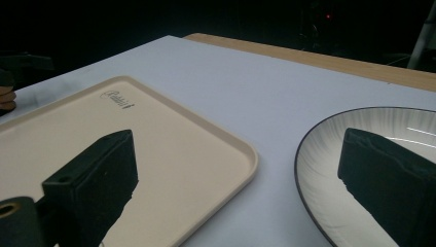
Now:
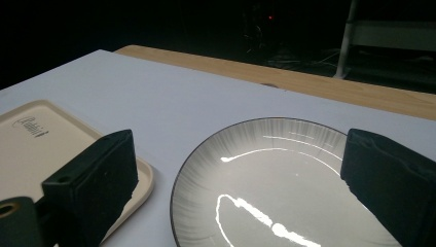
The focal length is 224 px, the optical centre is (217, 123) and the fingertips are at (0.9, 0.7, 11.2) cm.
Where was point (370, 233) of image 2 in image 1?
out of view
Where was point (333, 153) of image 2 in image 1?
out of view
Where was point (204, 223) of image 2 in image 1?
[327, 212]
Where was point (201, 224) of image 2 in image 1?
[327, 212]
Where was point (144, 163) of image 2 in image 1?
[250, 145]
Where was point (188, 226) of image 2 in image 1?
[317, 212]
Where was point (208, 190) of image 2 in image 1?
[324, 177]
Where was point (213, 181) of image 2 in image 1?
[327, 168]
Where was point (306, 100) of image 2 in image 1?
[421, 94]
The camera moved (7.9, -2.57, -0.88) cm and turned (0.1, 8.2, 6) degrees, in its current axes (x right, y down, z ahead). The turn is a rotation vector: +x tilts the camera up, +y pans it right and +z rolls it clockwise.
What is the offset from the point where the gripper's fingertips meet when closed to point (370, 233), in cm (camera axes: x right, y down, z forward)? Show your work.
Same point in image 1: out of view, so can't triangulate
Estimated depth ~ 17.5 cm
Right of the camera = (x - centre x) * depth / focal length = (370 - 217) * 17.5 / 224 = 12.0 cm
Down from the camera = (y - centre y) * depth / focal length = (233 - 123) * 17.5 / 224 = 8.6 cm
From the fingertips = (right, down, depth) - fingertips = (12.0, 8.6, 17.5) - (0.9, 0.7, 11.2) = (11.1, 7.9, 6.3) cm
Between the fingers? no
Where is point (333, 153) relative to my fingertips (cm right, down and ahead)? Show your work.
Same point in image 1: out of view, so can't triangulate
Estimated depth ~ 23.2 cm
Right of the camera = (x - centre x) * depth / focal length = (333 - 217) * 23.2 / 224 = 12.0 cm
Down from the camera = (y - centre y) * depth / focal length = (153 - 123) * 23.2 / 224 = 3.1 cm
From the fingertips = (right, down, depth) - fingertips = (12.0, 3.1, 23.2) - (0.9, 0.7, 11.2) = (11.1, 2.4, 12.0) cm
Between the fingers? no
